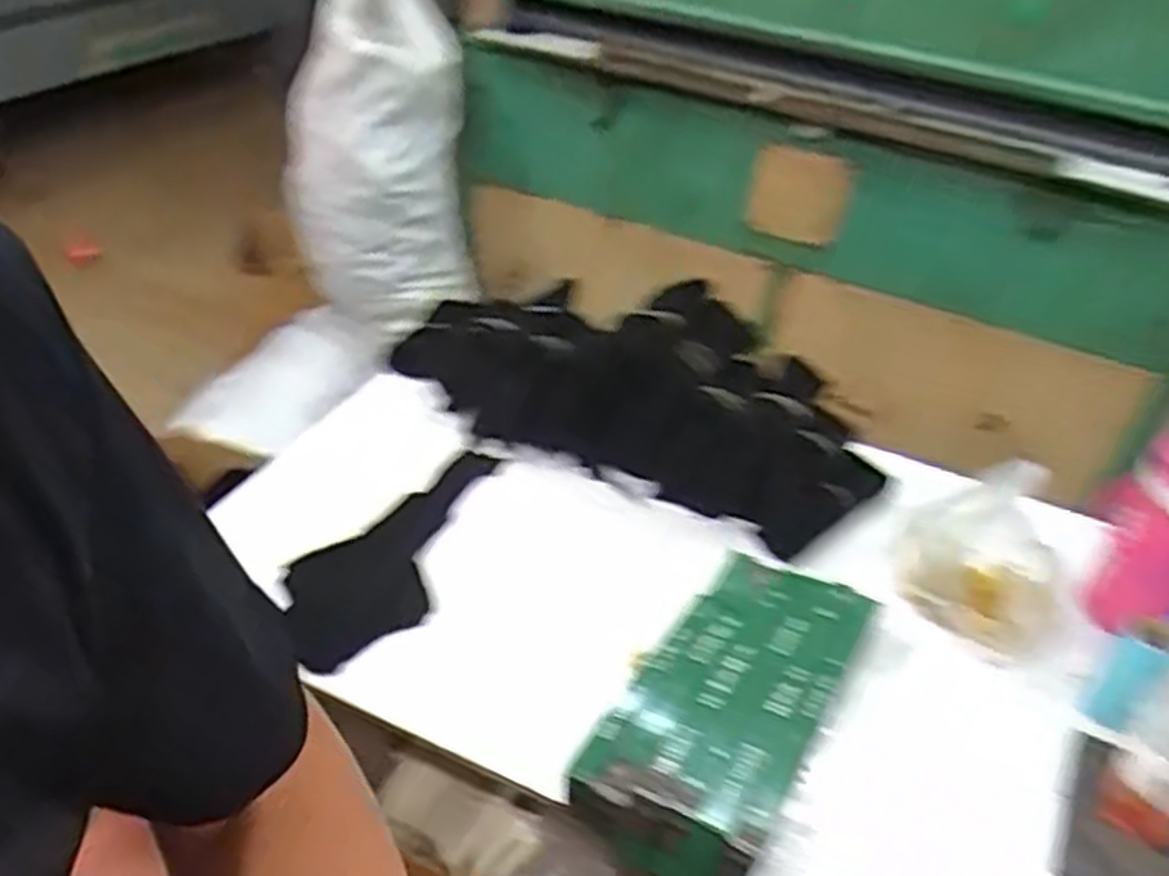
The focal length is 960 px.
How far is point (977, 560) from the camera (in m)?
1.102
